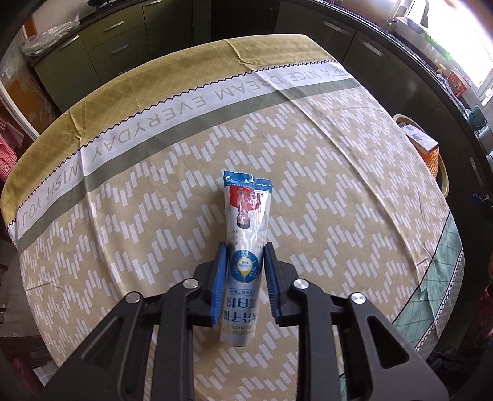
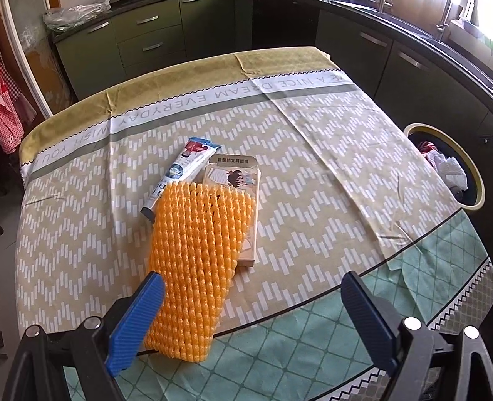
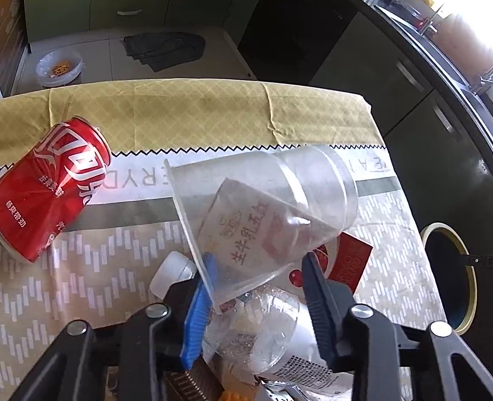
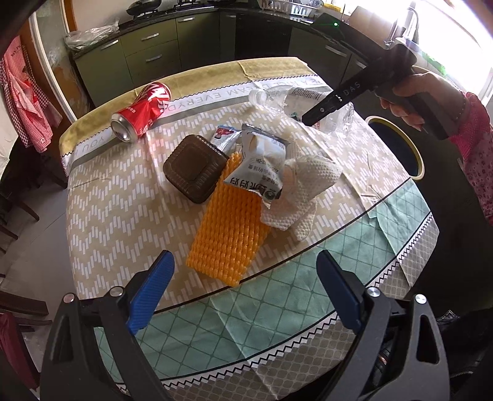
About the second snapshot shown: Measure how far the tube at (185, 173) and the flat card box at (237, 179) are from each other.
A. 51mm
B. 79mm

A

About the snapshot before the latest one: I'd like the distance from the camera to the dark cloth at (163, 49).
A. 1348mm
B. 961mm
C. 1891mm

A

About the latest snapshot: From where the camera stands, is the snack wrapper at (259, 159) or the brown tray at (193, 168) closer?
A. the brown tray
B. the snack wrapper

B

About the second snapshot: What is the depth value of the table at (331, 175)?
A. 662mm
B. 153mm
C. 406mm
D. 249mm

D

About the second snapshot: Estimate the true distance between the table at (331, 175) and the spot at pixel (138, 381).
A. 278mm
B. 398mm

A

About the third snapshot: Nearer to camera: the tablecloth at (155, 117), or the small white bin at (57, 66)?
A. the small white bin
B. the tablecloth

B

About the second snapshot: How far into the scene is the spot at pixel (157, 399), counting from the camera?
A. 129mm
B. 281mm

A

